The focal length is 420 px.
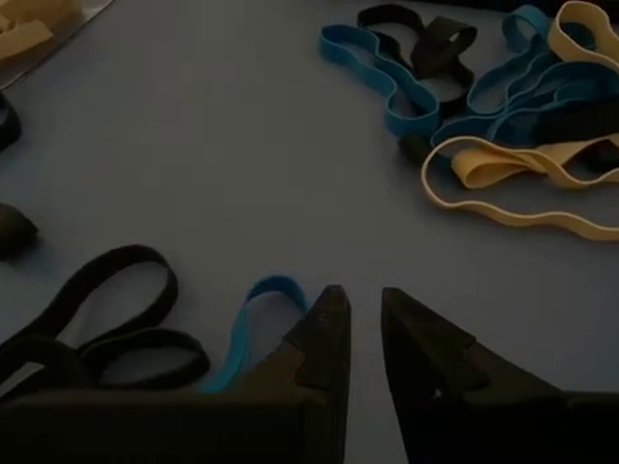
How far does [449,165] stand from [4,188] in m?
0.291

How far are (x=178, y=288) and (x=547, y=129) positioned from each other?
9.39 inches

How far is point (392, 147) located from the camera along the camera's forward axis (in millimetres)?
284

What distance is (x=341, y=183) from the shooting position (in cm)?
26.7

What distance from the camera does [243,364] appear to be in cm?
20.0

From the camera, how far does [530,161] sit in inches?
9.61

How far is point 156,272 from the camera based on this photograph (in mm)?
236

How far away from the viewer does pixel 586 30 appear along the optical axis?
30.4 centimetres

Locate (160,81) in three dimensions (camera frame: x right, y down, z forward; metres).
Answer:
(-0.121, -0.122, 0.345)

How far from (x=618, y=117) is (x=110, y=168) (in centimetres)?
32.8

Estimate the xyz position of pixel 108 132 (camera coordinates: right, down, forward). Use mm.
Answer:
(-146, -73, 311)

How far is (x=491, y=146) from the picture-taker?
24.6 centimetres

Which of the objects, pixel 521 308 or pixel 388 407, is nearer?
pixel 388 407

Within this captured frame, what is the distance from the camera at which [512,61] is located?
1.017ft

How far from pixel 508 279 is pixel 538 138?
10.0 cm

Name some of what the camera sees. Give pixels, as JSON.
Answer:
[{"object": "teal band", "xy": [258, 316]}]

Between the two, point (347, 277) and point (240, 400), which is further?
point (347, 277)

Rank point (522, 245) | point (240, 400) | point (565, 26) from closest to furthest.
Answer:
point (240, 400) → point (522, 245) → point (565, 26)
